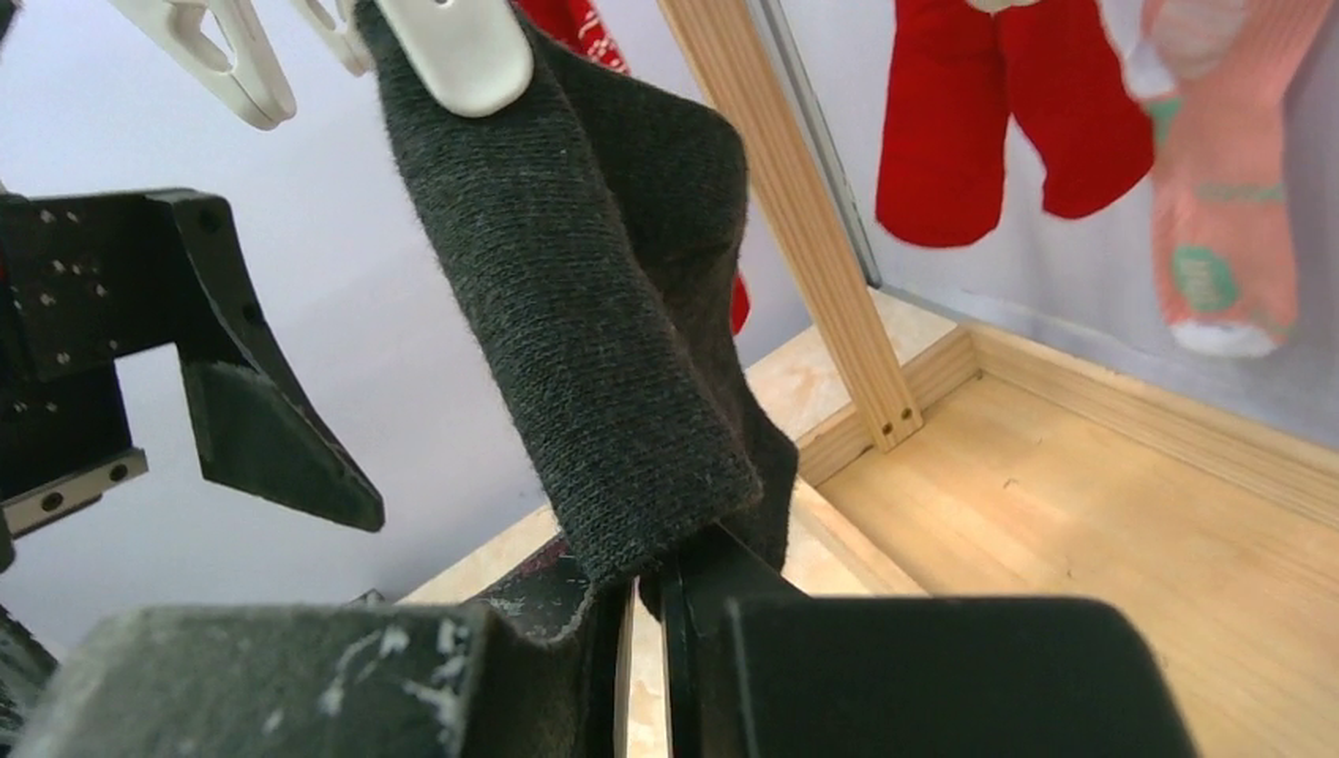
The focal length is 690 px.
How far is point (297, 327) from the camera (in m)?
0.693
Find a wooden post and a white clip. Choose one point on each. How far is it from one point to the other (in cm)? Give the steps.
Wooden post: pixel (731, 67), depth: about 43.7 cm
White clip: pixel (461, 35), depth: about 8.7 cm
Difference across the image: about 17.2 cm
Depth difference = 43.7 - 8.7 = 35.0 cm
Distance = sqrt(difference across the image^2 + depth difference^2) = sqrt(17.2^2 + 35.0^2) = 39.0 cm
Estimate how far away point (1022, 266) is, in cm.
63.8
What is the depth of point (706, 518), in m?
0.090
